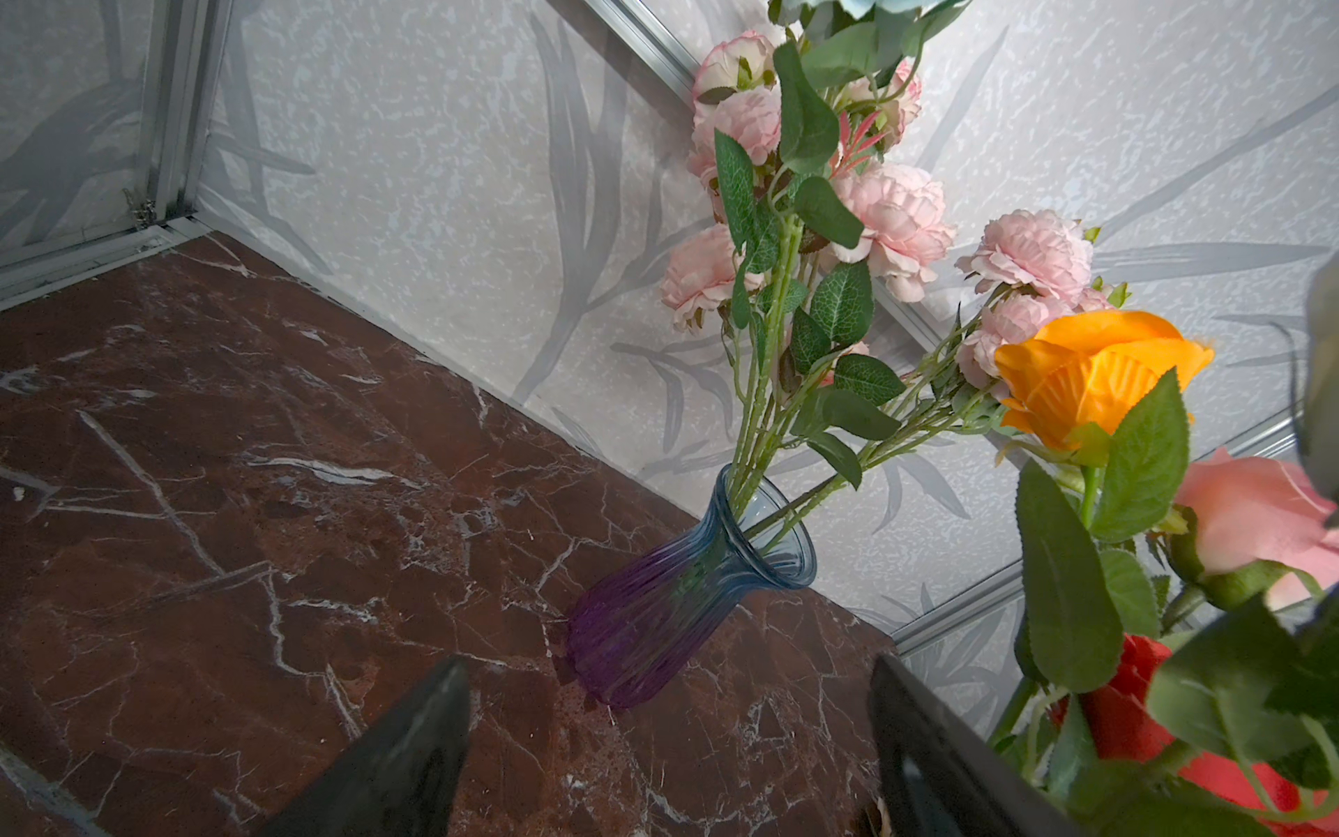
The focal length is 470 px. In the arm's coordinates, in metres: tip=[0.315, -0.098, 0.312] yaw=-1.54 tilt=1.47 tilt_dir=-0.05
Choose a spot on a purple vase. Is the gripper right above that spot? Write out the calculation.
Purple vase: pixel (653, 622)
Going straight down, the gripper lands: below the image
Offset right in the image ~ 0.150 m
Offset up in the image ~ 0.176 m
Image right, in the arm's axes = (cos(yaw), sin(yaw)) = (cos(-1.54), sin(-1.54)) = (0.031, -1.000)
Image up, in the arm's axes = (-sin(yaw), cos(yaw)) = (1.000, 0.031)
Move = offset right * image right + offset up * image up = 0.150 * (0.031, -1.000) + 0.176 * (1.000, 0.031) = (0.181, -0.145) m
Target = tip + move = (0.315, -0.098) + (0.181, -0.145) = (0.496, -0.243) m
Distance to move = sqrt(0.181**2 + (-0.145)**2) = 0.232 m
Lined up (within 0.02 m)? 0.232 >= 0.02, so no
